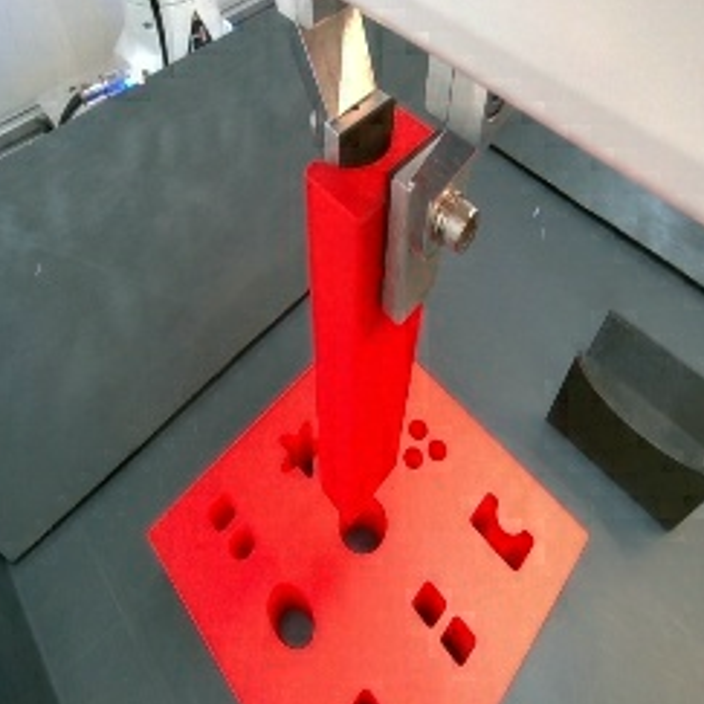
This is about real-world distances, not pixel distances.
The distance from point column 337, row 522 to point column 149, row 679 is 16.3 centimeters.
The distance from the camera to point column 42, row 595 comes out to 35.5 centimeters.
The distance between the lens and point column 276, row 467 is 35.1 centimeters.
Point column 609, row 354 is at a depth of 44.3 centimeters.
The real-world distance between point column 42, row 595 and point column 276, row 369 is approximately 23.8 centimeters.
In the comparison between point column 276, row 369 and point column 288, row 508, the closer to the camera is point column 288, row 508.
